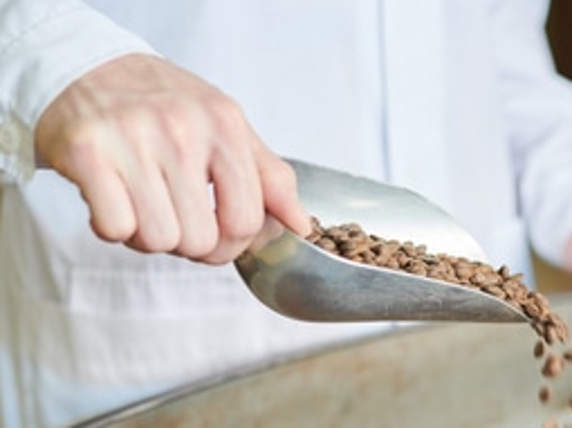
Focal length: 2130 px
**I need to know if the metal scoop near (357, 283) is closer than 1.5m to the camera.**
yes

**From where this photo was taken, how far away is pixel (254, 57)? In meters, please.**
about 1.416m

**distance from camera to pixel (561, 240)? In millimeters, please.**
about 1668mm

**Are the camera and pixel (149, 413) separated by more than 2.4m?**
no

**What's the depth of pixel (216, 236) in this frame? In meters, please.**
about 1.087m

